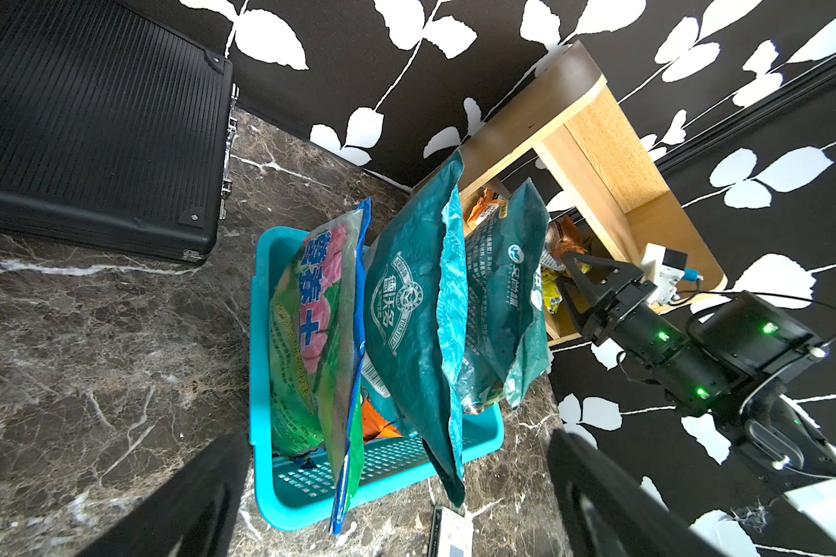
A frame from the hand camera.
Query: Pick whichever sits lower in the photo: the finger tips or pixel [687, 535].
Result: pixel [687, 535]
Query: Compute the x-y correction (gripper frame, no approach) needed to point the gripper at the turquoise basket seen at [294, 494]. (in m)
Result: left by 0.09, then down by 0.20
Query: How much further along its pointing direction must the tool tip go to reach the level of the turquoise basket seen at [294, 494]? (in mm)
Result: 98
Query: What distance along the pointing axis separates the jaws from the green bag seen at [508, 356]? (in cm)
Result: 14
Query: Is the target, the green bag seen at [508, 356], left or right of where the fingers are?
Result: right
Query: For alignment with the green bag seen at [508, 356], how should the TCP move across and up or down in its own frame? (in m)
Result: right by 0.09, then down by 0.09
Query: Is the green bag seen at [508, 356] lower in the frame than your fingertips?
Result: no
